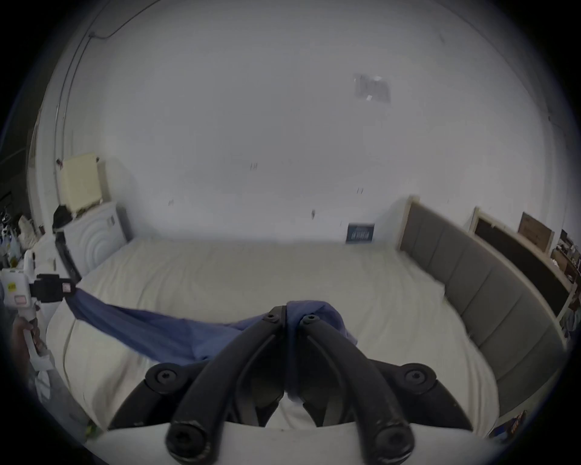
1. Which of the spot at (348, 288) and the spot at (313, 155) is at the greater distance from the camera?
The spot at (313, 155).
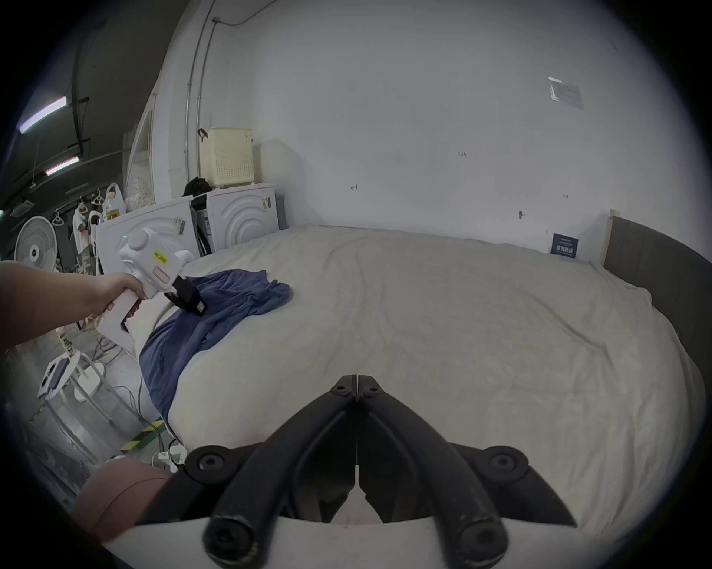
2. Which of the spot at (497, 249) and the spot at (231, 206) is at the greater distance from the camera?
The spot at (231, 206).
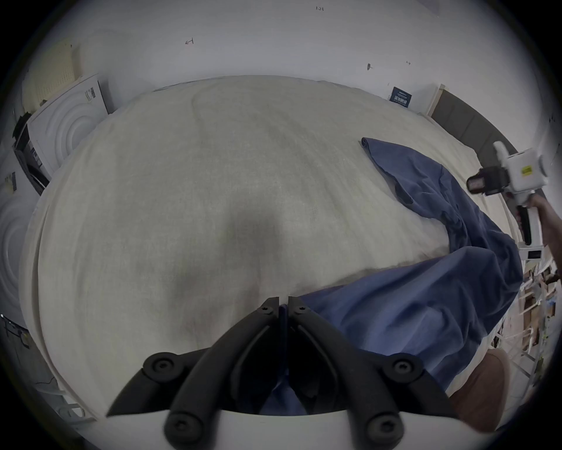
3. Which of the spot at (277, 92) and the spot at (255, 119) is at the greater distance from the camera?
The spot at (277, 92).
